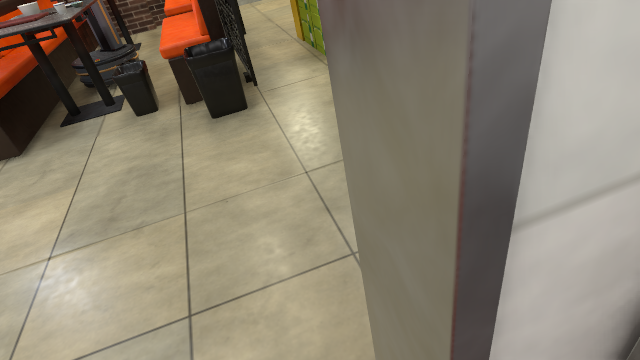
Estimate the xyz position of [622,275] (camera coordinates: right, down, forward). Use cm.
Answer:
(17.6, 5.5, 21.7)

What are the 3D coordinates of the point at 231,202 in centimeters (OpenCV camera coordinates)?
(-41.3, 10.5, 174.3)

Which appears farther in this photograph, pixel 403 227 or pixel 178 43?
pixel 178 43

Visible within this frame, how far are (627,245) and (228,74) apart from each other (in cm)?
244.5

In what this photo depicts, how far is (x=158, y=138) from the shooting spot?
2455 millimetres

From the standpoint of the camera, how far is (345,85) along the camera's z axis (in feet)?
0.629

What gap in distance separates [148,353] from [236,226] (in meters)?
0.577

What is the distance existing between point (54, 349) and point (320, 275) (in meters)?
0.920

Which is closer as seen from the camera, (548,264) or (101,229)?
(548,264)

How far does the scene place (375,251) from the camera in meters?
0.244

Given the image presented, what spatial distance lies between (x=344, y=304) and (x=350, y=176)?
103.4 cm

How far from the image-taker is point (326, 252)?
4.553ft

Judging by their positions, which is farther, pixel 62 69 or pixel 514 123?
pixel 62 69

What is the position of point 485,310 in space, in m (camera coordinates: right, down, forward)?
(0.071, 0.056, 0.161)

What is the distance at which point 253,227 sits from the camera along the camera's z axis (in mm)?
1573

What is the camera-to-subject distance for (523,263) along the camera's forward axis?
0.573 ft

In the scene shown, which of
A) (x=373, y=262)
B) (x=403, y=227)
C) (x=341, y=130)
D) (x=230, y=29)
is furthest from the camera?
(x=230, y=29)

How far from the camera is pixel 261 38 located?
4093 millimetres

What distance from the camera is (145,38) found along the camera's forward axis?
17.048 ft

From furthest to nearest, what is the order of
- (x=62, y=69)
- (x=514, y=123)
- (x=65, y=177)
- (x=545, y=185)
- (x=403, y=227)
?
1. (x=62, y=69)
2. (x=65, y=177)
3. (x=403, y=227)
4. (x=545, y=185)
5. (x=514, y=123)

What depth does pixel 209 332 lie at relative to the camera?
119.7cm

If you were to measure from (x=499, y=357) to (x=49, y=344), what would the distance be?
153.2 centimetres

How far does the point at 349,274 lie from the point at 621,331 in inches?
41.36
